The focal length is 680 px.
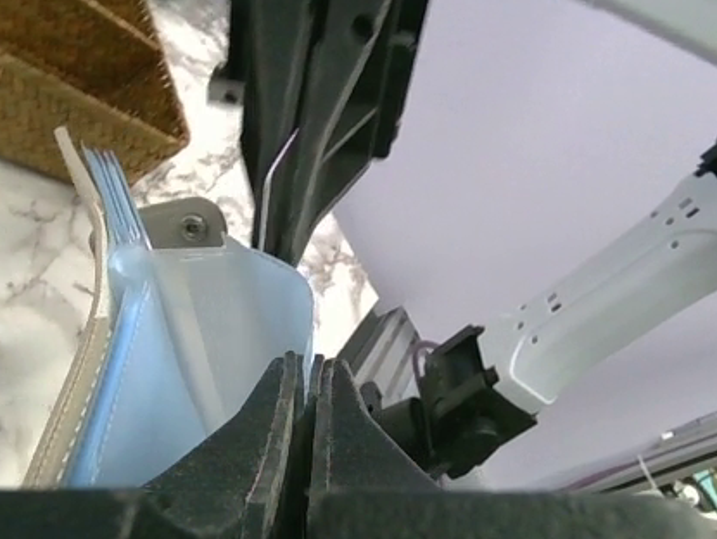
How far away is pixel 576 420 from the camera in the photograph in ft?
2.725

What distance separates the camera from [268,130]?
218 mm

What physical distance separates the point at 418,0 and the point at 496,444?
1.123ft

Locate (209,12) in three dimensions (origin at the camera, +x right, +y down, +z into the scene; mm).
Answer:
(-163, -281, 745)

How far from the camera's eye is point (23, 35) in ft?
1.266

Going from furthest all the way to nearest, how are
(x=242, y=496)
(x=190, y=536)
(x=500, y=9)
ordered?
(x=500, y=9), (x=242, y=496), (x=190, y=536)

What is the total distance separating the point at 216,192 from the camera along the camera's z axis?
1.841 ft

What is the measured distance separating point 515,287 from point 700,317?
20.7 centimetres

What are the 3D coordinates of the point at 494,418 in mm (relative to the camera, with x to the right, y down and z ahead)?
(98, 108, 488)

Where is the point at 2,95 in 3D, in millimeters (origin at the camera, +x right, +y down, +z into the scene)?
(-164, -80, 307)

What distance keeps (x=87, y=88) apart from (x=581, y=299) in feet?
1.166

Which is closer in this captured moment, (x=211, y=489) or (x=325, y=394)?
(x=211, y=489)

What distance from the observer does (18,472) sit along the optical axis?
0.903 feet

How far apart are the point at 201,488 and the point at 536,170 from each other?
74.0 centimetres

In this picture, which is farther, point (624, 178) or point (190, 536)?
point (624, 178)

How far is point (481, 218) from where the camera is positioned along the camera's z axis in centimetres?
79.8

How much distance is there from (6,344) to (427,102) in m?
0.576

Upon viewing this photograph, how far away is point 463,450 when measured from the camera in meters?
0.492

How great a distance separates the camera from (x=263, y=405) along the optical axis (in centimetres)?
11.1

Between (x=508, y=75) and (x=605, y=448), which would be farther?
(x=605, y=448)

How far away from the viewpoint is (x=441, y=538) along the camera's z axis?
0.032m

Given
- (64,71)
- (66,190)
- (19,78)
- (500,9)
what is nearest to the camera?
(19,78)

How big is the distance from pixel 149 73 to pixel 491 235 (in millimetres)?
475
